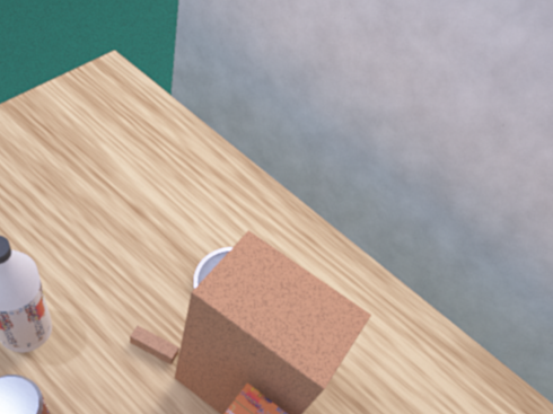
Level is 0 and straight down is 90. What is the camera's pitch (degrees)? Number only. 50
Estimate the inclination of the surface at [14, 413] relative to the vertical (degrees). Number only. 90
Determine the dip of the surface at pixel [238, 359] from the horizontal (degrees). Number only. 90
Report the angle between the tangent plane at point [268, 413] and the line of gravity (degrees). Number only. 90
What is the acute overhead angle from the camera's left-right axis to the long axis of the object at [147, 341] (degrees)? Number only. 24
